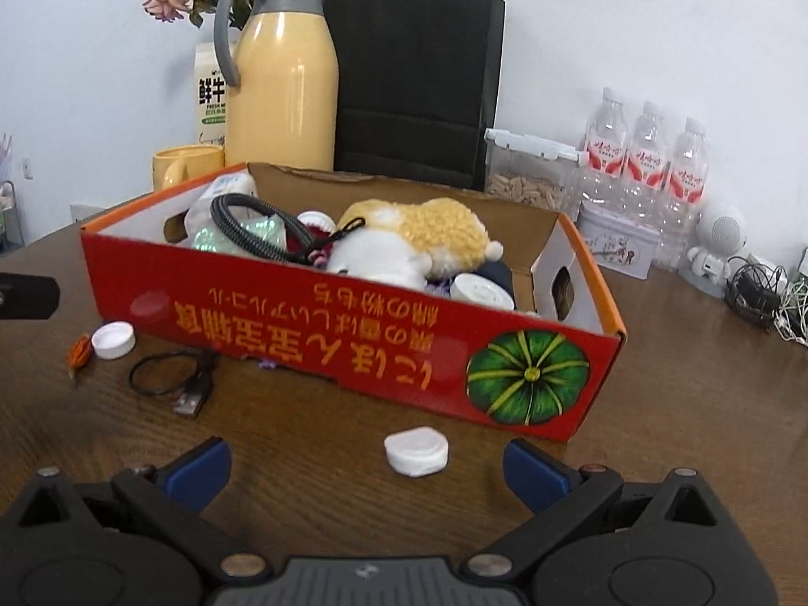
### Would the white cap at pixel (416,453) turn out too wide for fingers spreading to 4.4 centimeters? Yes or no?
No

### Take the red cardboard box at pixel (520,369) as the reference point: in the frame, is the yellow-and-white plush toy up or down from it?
up

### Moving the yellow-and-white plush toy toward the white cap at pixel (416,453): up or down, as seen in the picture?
down

